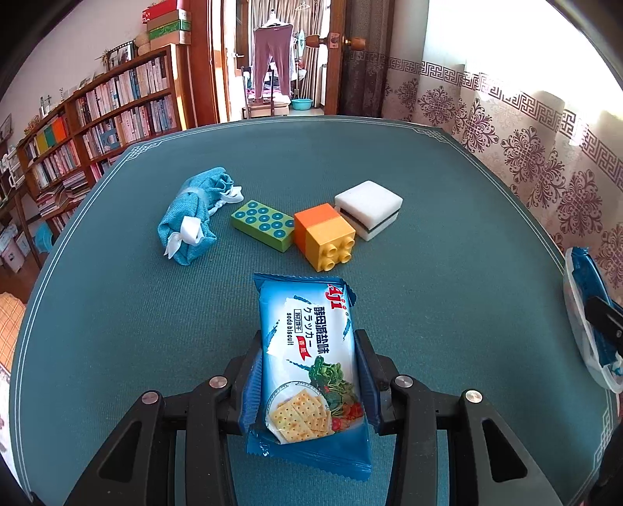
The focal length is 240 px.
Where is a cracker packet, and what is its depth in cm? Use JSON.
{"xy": [310, 420], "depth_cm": 8.7}
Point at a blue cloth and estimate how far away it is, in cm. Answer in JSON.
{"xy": [215, 181], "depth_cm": 20.5}
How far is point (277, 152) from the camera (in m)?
0.316
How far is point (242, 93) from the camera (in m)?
2.285
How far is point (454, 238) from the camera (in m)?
0.223
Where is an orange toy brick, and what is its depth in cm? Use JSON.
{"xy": [323, 236], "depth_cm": 16.9}
